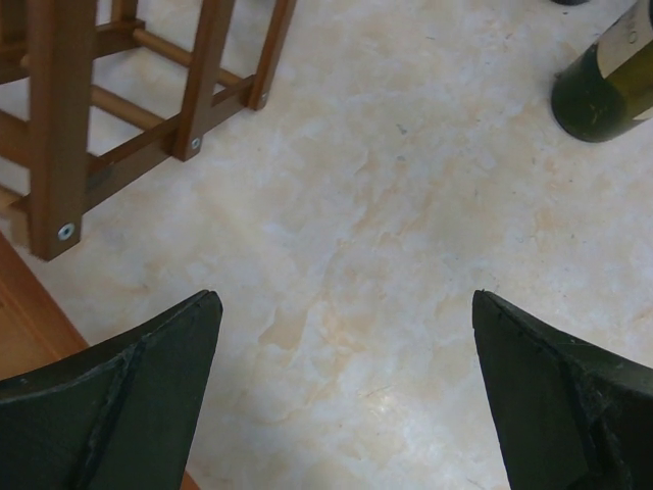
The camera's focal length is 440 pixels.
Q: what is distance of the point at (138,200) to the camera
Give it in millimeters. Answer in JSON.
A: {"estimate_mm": 348}
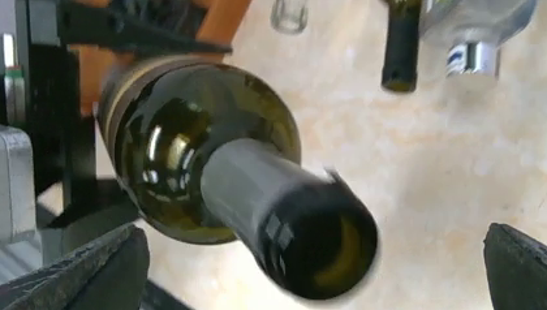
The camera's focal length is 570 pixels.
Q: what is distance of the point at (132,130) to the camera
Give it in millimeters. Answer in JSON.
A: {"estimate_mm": 200}
